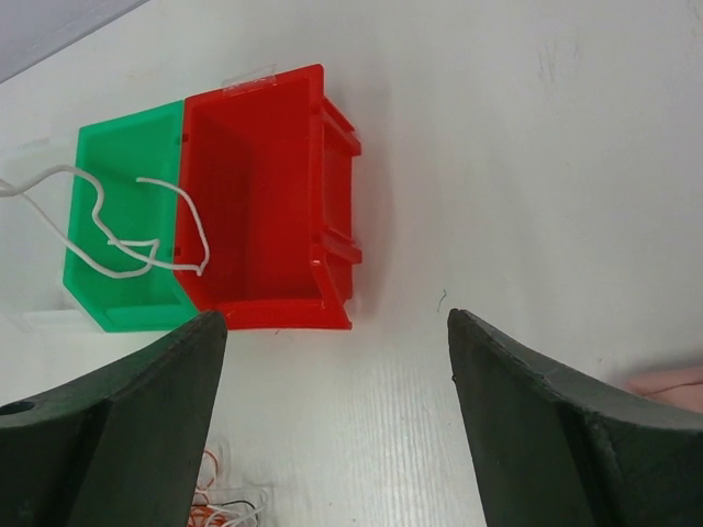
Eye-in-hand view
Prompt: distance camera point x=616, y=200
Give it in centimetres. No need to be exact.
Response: Approximately 31 cm.

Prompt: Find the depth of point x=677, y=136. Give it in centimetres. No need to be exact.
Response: Approximately 30 cm.

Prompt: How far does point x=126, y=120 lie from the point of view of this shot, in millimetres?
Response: Approximately 392 mm.

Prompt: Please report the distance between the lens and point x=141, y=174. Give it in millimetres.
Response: Approximately 457 mm.

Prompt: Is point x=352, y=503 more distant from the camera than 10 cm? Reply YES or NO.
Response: YES.

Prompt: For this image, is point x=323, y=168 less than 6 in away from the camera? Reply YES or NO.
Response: NO.

